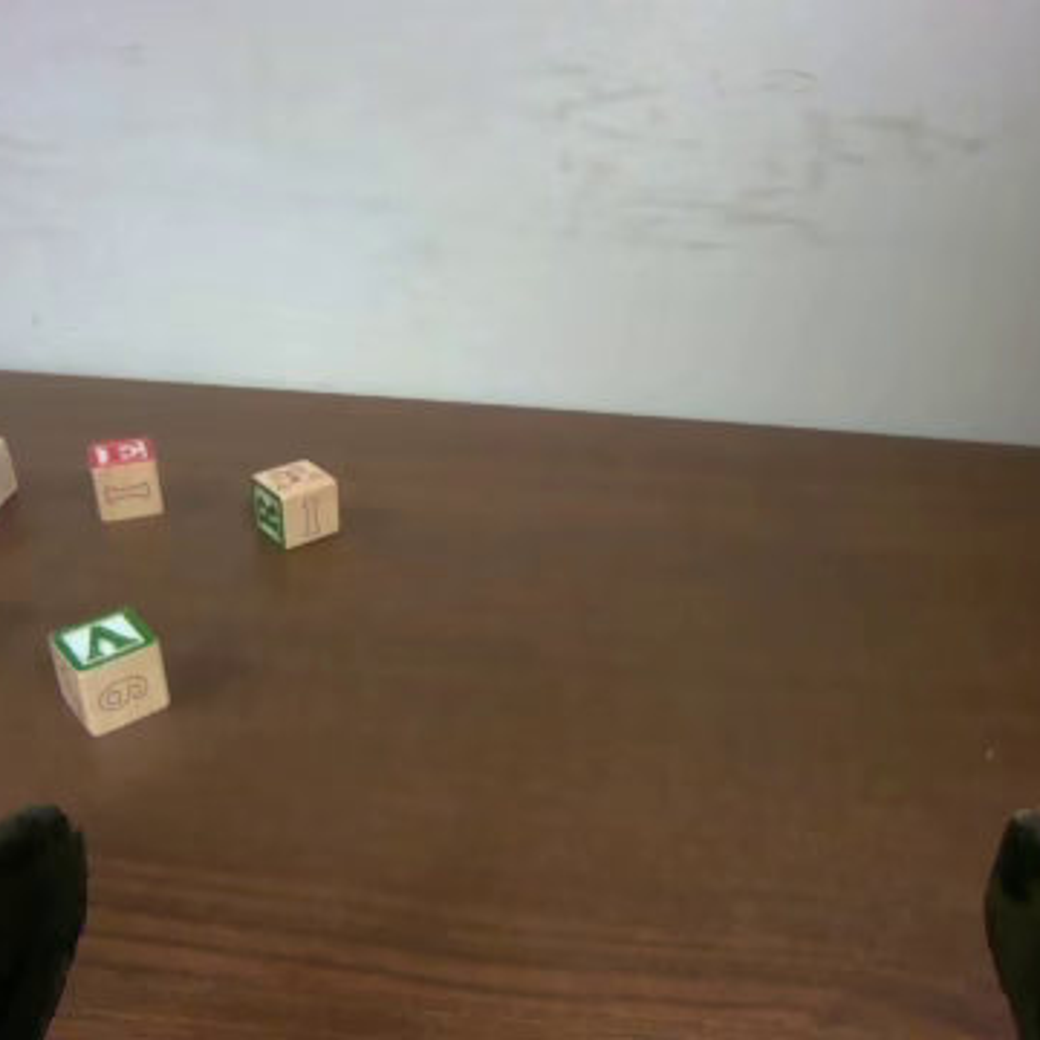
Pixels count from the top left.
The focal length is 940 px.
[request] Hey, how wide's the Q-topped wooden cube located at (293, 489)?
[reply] It's about 4.1 cm across.
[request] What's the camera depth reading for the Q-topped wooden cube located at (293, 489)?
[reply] 44.9 cm from the camera.
